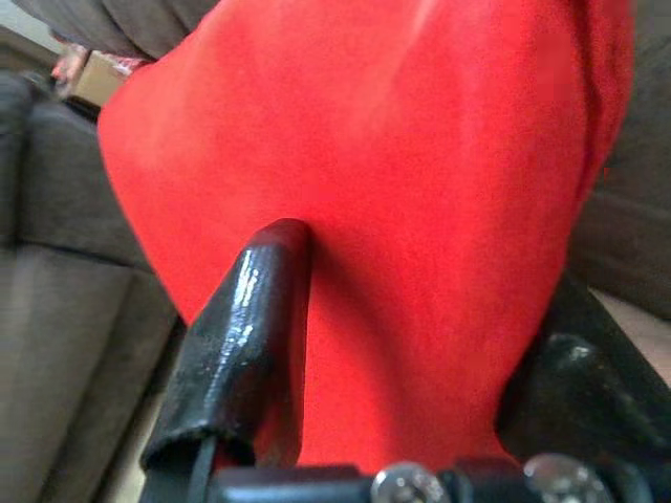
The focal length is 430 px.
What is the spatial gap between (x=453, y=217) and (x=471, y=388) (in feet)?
0.09

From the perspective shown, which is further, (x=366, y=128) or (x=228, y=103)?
(x=228, y=103)

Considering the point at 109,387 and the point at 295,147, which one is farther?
the point at 109,387

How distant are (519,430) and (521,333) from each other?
0.047 ft

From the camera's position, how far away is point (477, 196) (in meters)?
0.06

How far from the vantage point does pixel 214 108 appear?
121mm

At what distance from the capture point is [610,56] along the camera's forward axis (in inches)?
2.35

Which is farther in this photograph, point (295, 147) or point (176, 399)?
point (295, 147)

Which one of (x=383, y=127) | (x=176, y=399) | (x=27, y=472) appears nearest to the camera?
(x=176, y=399)

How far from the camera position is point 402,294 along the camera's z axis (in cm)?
8.0

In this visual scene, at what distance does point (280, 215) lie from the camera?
107mm

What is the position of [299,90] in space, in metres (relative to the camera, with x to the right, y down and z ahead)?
(-0.008, -0.036, 0.097)

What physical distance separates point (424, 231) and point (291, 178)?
0.137 feet

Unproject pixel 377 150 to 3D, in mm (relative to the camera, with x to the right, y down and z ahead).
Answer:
(9, -19, 81)

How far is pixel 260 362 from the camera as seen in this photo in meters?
0.06

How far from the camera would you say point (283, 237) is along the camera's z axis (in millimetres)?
78

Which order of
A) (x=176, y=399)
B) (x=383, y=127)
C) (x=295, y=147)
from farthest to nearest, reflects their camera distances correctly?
(x=295, y=147)
(x=383, y=127)
(x=176, y=399)

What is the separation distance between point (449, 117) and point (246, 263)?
0.133ft

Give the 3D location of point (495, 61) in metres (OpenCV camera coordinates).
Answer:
(0.024, -0.027, 0.061)

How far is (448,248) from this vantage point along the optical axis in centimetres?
6.7

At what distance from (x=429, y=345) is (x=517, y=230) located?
2.5 cm

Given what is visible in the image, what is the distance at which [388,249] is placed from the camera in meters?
0.08
